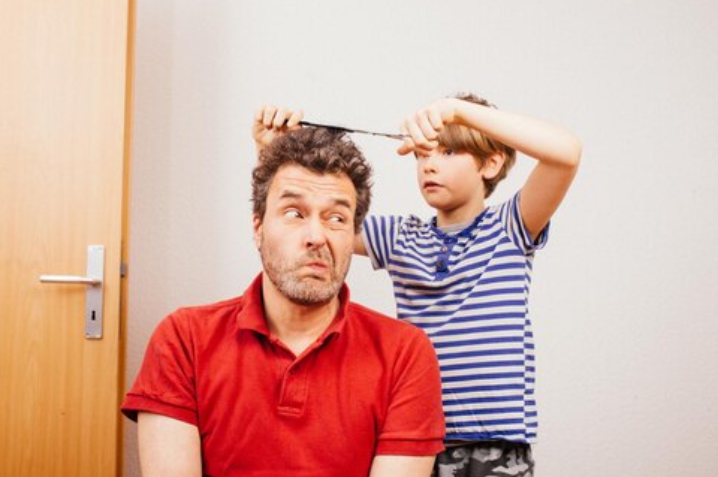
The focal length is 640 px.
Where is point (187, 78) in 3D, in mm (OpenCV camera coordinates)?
(-519, -485, 1947)

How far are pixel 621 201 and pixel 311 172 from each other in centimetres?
132

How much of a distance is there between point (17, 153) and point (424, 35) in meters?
1.24

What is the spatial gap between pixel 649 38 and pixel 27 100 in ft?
6.38

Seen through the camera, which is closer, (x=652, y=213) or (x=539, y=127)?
(x=539, y=127)

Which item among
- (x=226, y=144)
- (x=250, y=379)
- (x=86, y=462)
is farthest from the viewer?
(x=226, y=144)

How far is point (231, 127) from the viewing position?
1.95 m

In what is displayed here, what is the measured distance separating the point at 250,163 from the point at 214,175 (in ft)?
0.37

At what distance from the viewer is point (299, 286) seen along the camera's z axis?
1.19 metres

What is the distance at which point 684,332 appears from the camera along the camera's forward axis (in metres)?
2.18

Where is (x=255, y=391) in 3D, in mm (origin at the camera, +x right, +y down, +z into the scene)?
(-187, 274, 1148)

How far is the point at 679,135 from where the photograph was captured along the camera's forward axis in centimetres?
221

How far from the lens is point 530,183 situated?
1323mm

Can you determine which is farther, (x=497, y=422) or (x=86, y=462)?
(x=86, y=462)

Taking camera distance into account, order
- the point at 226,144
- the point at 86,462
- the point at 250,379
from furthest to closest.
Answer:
the point at 226,144 → the point at 86,462 → the point at 250,379

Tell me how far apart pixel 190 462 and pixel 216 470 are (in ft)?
0.17

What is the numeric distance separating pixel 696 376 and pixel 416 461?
1470 mm

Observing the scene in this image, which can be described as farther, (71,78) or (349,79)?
(349,79)

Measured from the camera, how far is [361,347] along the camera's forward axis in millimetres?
1231

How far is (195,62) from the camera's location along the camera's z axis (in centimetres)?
195

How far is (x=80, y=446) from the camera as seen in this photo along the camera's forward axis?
5.27ft

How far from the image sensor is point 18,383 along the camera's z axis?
5.28ft

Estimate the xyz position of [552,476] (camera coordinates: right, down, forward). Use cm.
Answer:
(62, 76, 207)
